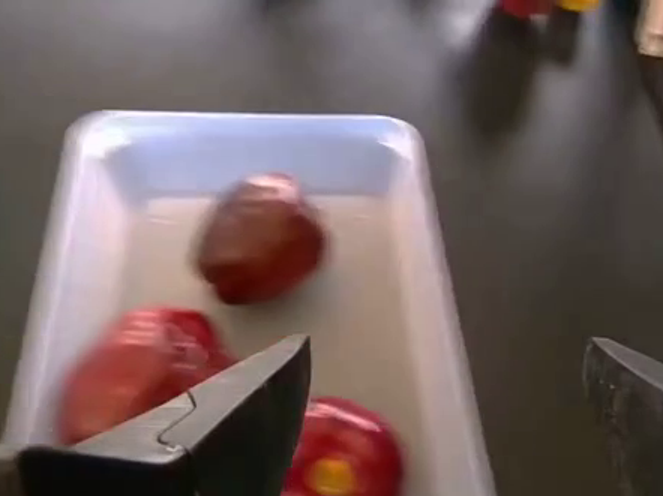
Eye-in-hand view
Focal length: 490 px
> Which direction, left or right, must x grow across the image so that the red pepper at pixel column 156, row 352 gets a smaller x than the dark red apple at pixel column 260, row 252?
right
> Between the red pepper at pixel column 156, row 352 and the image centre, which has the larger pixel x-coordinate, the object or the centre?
the centre
